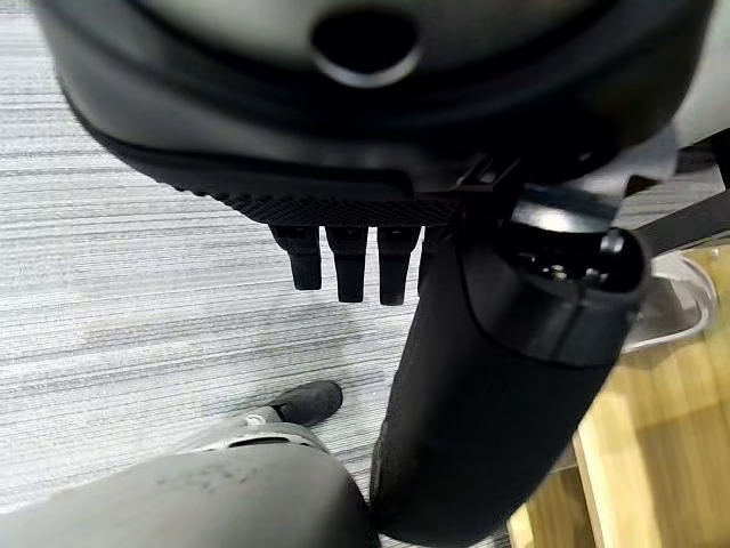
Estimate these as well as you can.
What's the camera depth reading for pixel (241, 384)? I need it in centimetres. Format: JSON

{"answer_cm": 53.9}

Which is farther out, pixel (493, 401) or pixel (173, 203)? Format: JSON

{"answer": "pixel (173, 203)"}

Estimate the depth separation of pixel (6, 319) relative to pixel (259, 186). I need it in centimetres. Format: JSON

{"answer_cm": 42.6}

